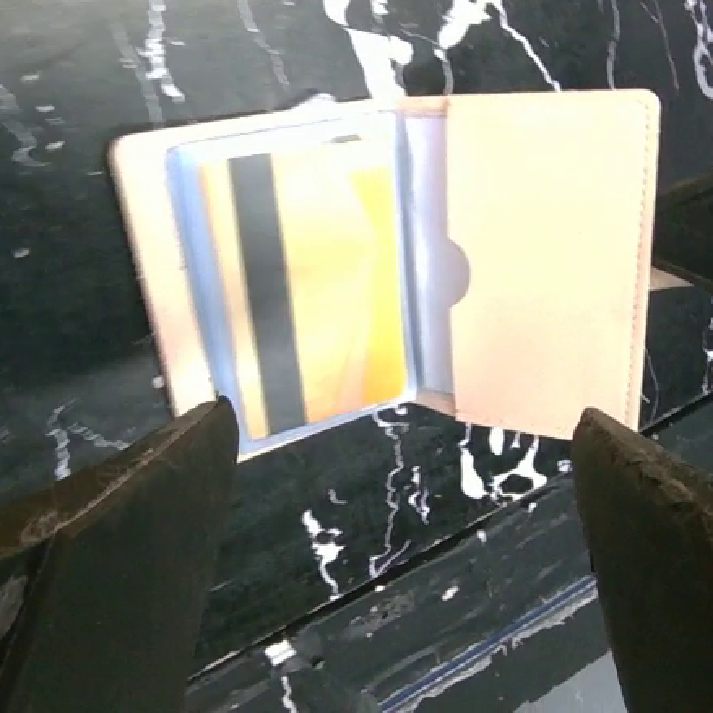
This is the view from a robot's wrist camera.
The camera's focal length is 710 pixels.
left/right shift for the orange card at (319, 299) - Left: 2.6 cm
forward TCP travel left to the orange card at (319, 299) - 6.7 cm
